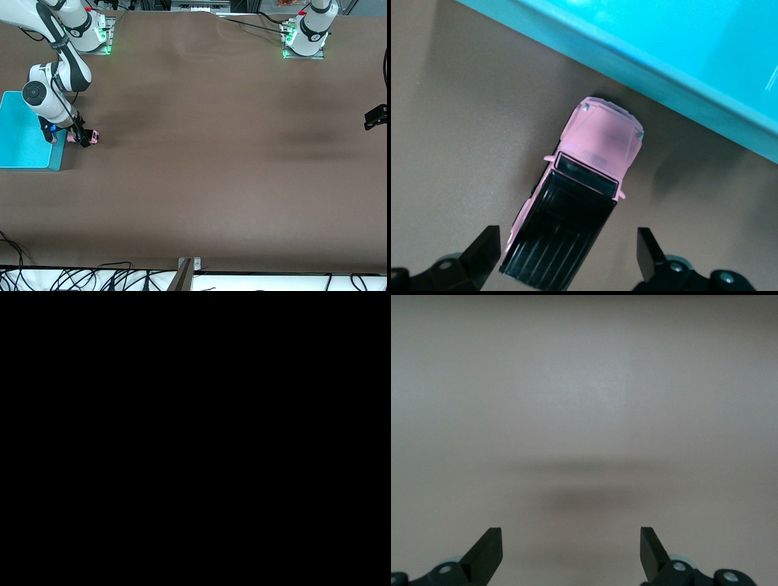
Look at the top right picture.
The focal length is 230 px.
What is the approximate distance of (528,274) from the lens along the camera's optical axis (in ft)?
0.44

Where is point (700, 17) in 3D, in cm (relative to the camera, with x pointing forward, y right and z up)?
(16.8, 8.3, 9.3)

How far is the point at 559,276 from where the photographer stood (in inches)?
5.38

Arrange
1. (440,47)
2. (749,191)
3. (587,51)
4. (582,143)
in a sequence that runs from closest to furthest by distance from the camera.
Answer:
(587,51) → (582,143) → (440,47) → (749,191)

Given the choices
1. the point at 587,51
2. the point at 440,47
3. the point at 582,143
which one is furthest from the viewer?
the point at 440,47

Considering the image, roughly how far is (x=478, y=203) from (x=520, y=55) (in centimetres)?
11.8

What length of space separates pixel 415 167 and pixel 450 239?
64mm

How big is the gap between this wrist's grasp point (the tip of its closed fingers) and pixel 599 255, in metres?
0.05

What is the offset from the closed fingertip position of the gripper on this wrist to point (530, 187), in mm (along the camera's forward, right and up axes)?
(19, -32, 28)

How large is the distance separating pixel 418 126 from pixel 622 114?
151mm

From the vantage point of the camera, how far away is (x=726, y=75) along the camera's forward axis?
6.88 inches

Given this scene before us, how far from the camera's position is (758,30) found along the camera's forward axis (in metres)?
0.17

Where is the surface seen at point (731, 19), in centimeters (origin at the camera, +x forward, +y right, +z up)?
(16.9, 10.6, 9.2)

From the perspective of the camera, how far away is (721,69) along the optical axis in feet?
0.57

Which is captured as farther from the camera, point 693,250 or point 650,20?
point 693,250

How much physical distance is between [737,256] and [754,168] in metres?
0.08

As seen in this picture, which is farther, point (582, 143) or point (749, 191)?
point (749, 191)

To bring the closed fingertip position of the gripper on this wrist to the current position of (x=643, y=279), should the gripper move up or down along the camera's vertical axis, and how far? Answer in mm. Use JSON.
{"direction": "down", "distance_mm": 53}

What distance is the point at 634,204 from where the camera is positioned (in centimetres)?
18.7

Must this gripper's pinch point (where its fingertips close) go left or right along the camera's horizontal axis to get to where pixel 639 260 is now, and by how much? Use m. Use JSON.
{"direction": "right", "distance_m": 0.043}

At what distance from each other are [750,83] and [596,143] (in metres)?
0.13

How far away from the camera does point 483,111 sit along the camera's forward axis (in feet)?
0.57

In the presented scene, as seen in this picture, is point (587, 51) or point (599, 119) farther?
point (599, 119)

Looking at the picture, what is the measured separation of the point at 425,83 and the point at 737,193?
0.26 metres

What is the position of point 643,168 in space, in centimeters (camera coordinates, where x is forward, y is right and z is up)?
(18.3, 4.5, -1.7)

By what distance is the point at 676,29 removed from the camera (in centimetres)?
16.9

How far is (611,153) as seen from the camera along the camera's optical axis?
14.5cm
